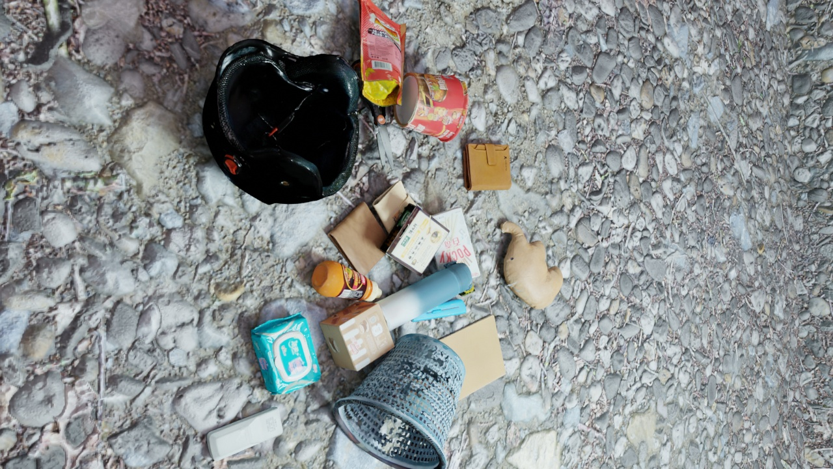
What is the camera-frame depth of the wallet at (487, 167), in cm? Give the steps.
Edge pixels: (463, 167), (510, 167)
Actual size parallel to the image plane ≈ 10.7 cm
Size in pixels = 510 − 463 = 47 px
Focal length ≈ 600 px
Distance from the camera = focal length × actual size ÷ size in pixels = 600 × 10.7 ÷ 47 = 136.6 cm
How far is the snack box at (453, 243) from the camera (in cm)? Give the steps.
Edge pixels: (453, 208), (473, 278)
Actual size parallel to the image plane ≈ 15.6 cm
Size in pixels = √((473 − 453)² + (278 − 208)²) = 73 px
Distance from the camera = focal length × actual size ÷ size in pixels = 600 × 15.6 ÷ 73 = 128.2 cm
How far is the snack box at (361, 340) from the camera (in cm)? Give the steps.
Edge pixels: (329, 350), (386, 322)
Actual size parallel to the image plane ≈ 11.9 cm
Size in pixels = √((386 − 329)² + (350 − 322)²) = 64 px
Distance from the camera = focal length × actual size ÷ size in pixels = 600 × 11.9 ÷ 64 = 111.6 cm
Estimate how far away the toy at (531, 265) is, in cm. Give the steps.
Edge pixels: (500, 225), (551, 303)
Actual size parallel to the image plane ≈ 21.9 cm
Size in pixels = √((551 − 500)² + (303 − 225)²) = 93 px
Distance from the camera = focal length × actual size ÷ size in pixels = 600 × 21.9 ÷ 93 = 141.3 cm
